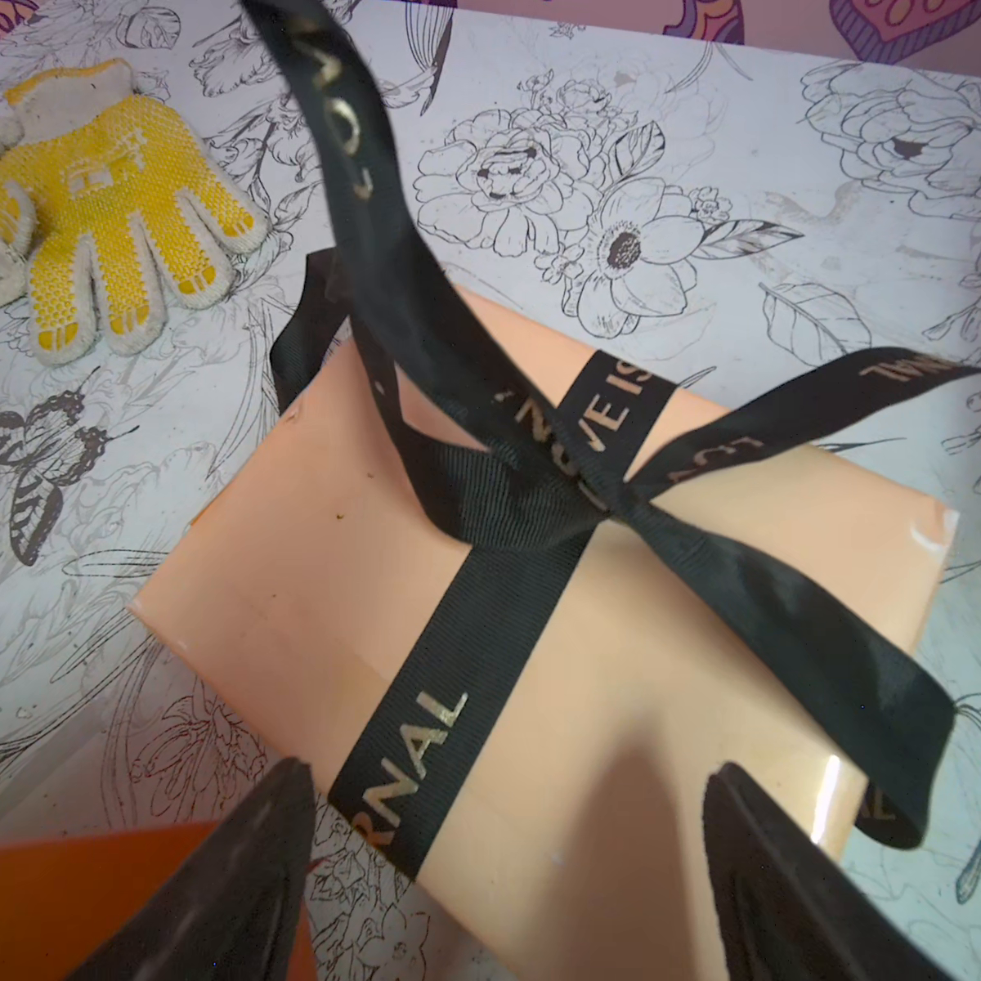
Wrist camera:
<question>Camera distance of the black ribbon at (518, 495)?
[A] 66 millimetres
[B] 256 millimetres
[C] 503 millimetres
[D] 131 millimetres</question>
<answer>[D] 131 millimetres</answer>
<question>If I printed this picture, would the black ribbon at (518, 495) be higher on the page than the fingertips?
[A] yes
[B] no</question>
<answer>[A] yes</answer>
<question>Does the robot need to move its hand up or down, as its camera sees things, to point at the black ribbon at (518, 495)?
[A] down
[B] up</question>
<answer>[B] up</answer>
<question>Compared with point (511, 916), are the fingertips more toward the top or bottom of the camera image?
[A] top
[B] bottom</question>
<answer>[A] top</answer>
